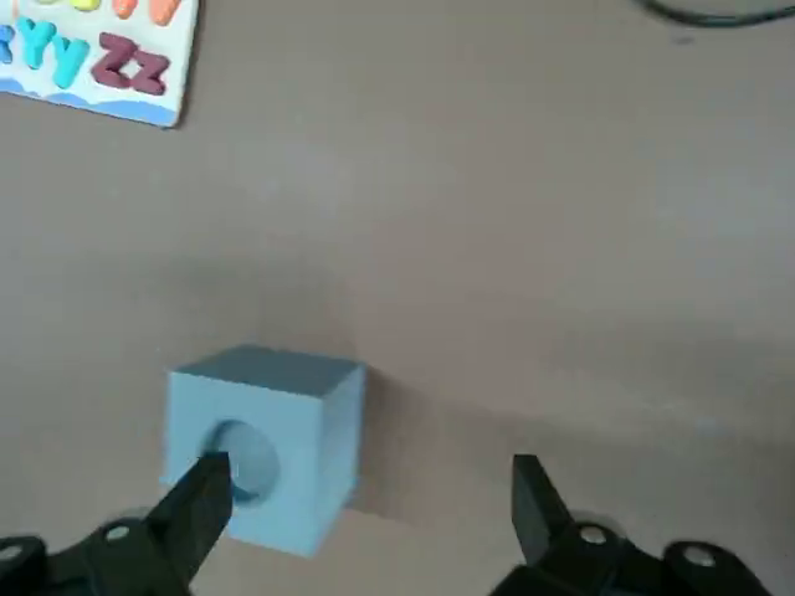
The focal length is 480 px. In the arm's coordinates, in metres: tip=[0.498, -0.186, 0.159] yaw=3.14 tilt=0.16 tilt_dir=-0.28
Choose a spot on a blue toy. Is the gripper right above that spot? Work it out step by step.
Blue toy: at (282, 410)
Spot straight below the gripper: (430, 361)
Offset right in the picture ≈ -0.069 m
Offset up in the picture ≈ -0.011 m
Picture right, in the arm's axes = (cos(yaw), sin(yaw)) = (cos(3.14), sin(3.14)) = (-1.000, 0.002)
Picture up, in the arm's axes = (-sin(yaw), cos(yaw)) = (-0.002, -1.000)
Move = offset right × picture right + offset up × picture up = -0.069 × (-1.000, 0.002) + (-0.011) × (-0.002, -1.000) = (0.069, 0.011) m
Goal = tip + move = (0.498, -0.186) + (0.069, 0.011) = (0.567, -0.175) m
Distance to move = √(0.069² + 0.011²) = 0.070 m
Lined up (within 0.02 m)? 0.070 ≥ 0.02, so no
